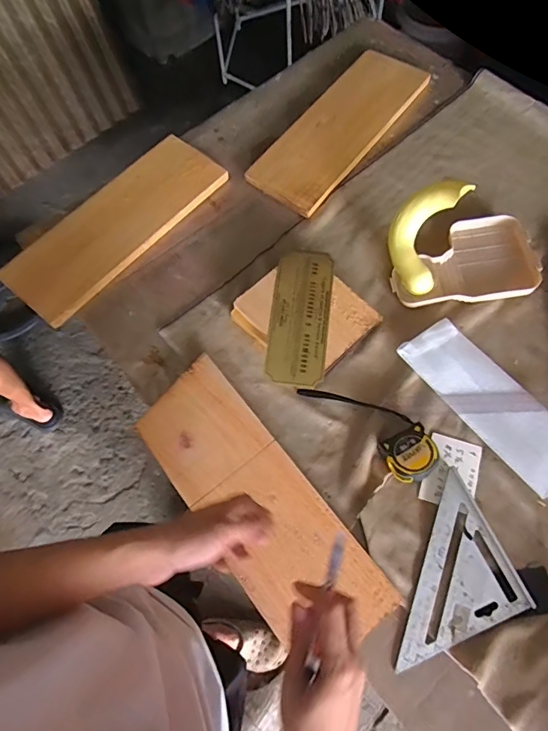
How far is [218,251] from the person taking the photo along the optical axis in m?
0.80

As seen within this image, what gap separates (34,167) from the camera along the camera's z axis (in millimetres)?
1886

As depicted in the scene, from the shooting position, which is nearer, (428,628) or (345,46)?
(428,628)

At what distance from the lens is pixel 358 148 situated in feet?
2.81

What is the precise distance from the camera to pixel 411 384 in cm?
67.9

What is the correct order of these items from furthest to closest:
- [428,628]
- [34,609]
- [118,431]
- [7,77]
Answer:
[7,77], [118,431], [428,628], [34,609]

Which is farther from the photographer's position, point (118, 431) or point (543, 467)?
point (118, 431)

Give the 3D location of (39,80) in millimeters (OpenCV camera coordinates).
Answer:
(-879, -1068, 1716)

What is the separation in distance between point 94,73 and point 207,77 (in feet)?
1.54

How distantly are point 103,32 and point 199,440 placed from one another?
196.0cm

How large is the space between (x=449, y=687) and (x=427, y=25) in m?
2.09

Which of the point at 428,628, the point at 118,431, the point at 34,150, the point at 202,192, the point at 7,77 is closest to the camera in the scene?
the point at 428,628

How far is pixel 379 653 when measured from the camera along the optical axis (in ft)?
1.82

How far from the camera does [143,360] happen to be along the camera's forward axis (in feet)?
2.34

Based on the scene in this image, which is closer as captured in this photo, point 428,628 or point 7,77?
point 428,628

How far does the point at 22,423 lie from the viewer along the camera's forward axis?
4.838ft

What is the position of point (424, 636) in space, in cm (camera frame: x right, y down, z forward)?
(18.2, 32.8, 55.3)

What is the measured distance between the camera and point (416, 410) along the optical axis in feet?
2.18

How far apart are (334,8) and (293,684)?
183.1cm

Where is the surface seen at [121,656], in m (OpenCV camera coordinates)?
(-0.121, 0.231, 0.364)

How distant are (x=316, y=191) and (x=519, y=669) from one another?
0.75 m

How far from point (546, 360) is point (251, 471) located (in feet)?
1.52

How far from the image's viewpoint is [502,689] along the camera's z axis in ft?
1.74
